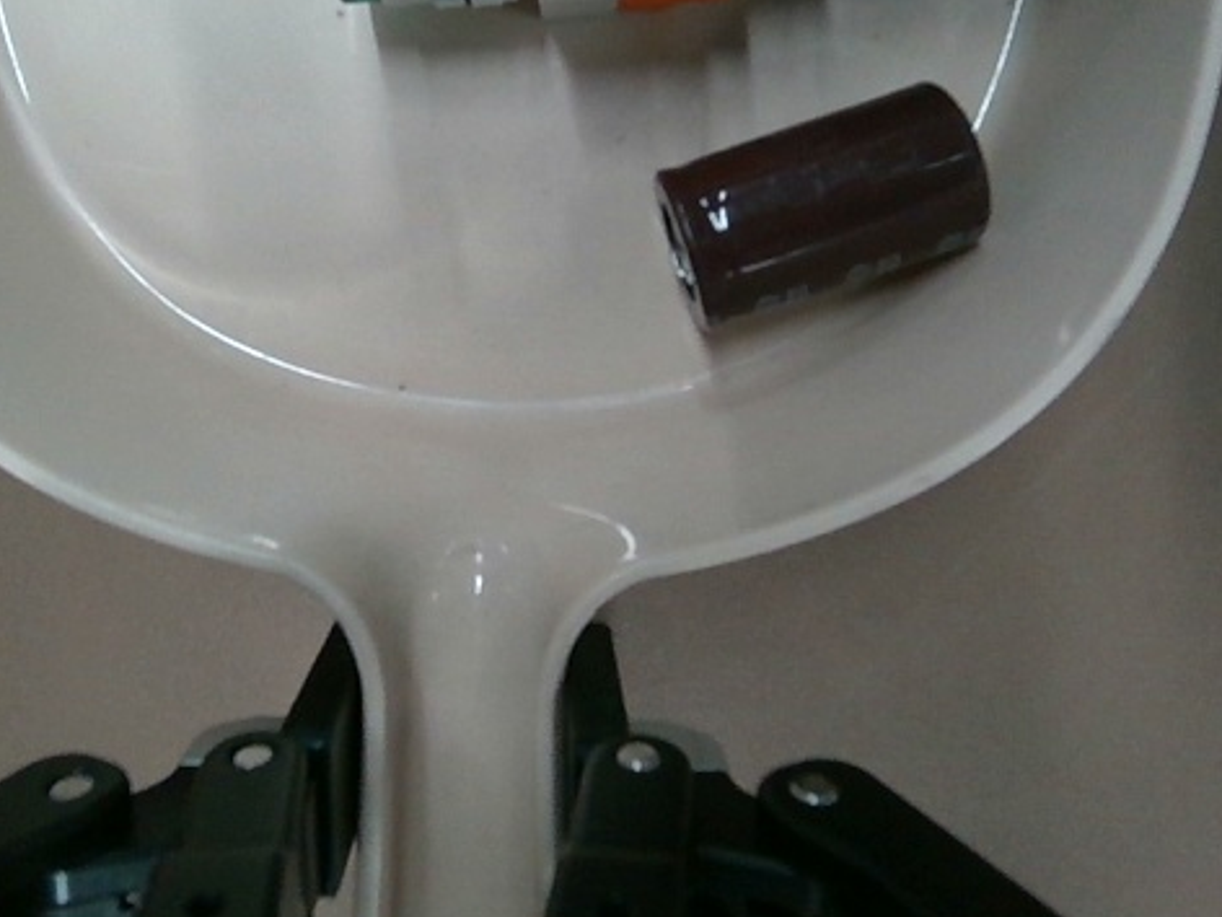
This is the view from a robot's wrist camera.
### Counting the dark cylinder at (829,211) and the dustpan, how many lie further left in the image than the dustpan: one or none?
none

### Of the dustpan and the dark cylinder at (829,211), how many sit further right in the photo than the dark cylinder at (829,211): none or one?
none

